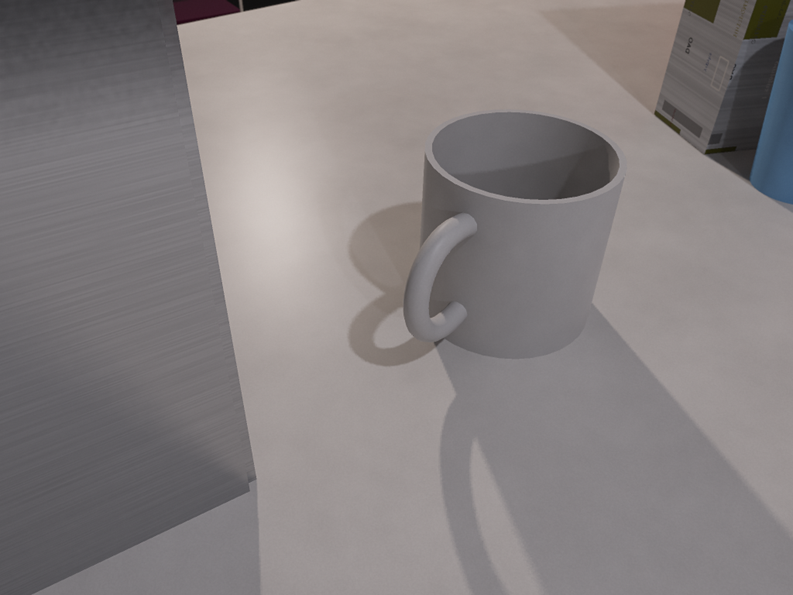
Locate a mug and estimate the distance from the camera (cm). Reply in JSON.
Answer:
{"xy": [509, 242], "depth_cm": 26.6}

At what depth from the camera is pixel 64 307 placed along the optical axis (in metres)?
0.168

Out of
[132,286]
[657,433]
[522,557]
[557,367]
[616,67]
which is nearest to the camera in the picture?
[132,286]

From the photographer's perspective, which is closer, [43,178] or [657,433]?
[43,178]

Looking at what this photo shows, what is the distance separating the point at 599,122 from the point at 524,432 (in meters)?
0.304

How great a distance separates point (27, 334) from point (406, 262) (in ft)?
0.708

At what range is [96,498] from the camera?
0.209 meters

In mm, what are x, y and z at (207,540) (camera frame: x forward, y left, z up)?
(233, 64, -82)

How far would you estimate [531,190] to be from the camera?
339 millimetres

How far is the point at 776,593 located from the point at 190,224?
0.215m

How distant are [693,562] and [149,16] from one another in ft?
0.750

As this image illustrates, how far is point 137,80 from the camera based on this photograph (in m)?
0.148

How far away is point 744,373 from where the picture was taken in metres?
0.301

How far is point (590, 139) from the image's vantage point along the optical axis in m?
0.305

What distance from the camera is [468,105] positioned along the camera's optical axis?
1.684 feet

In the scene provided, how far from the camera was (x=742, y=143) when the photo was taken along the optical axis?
462 mm

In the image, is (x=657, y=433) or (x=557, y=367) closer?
(x=657, y=433)

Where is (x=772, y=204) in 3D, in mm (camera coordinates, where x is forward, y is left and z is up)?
(412, -226, 56)
